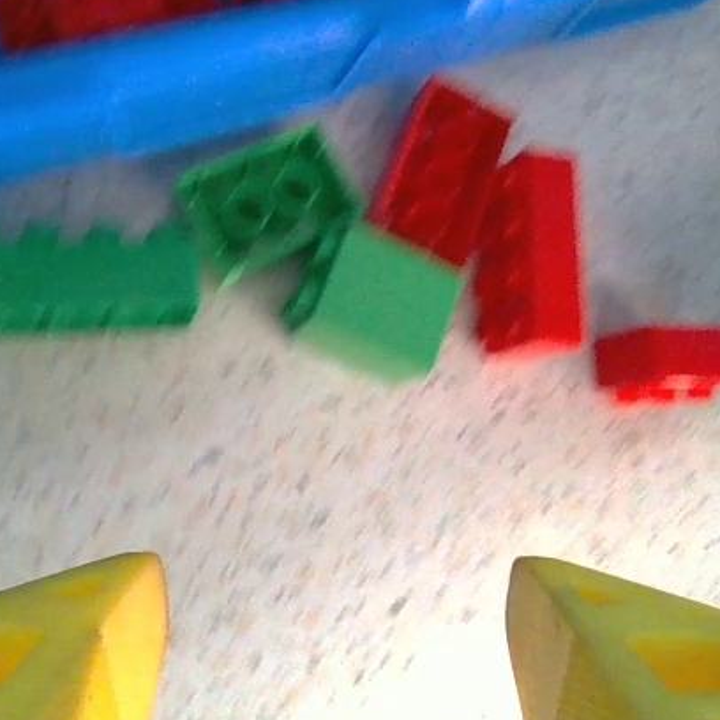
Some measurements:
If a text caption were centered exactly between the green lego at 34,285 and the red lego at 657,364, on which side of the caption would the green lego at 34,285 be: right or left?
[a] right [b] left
b
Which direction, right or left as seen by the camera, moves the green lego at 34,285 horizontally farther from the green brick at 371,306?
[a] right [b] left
b
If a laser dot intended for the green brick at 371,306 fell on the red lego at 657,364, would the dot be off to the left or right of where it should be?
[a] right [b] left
a
